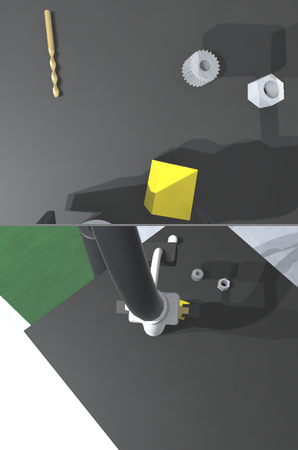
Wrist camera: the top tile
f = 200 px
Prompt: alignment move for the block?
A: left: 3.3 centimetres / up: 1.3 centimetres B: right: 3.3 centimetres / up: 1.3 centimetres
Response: B

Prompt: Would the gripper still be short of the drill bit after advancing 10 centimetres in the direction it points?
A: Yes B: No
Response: B

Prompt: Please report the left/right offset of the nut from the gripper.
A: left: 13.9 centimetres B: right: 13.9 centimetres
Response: B

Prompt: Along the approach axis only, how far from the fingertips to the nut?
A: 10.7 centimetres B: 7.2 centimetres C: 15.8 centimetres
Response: B

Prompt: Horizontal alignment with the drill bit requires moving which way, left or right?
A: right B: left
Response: B

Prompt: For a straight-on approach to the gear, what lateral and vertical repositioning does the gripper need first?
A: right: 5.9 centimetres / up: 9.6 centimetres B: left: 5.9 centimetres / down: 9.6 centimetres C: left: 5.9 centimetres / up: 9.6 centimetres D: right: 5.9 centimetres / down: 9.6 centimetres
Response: A

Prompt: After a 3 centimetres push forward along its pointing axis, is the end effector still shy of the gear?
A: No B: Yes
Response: B

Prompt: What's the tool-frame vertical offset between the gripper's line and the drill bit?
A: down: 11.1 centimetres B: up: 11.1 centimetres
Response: B

